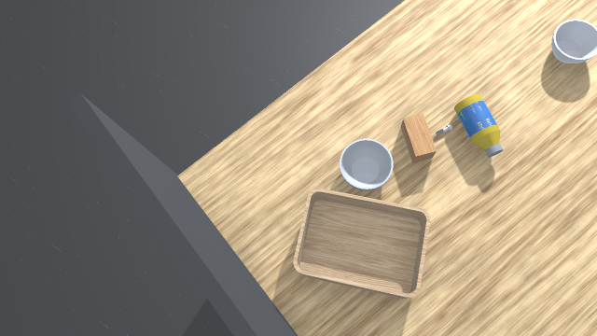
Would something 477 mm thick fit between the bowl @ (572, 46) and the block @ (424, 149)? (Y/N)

N.

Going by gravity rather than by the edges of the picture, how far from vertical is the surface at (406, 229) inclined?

~90 degrees.

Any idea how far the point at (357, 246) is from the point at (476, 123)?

~318 mm.

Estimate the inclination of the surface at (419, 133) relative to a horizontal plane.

~0 degrees.

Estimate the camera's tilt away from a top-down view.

~18 degrees.

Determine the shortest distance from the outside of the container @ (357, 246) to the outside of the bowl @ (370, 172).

~20 mm.

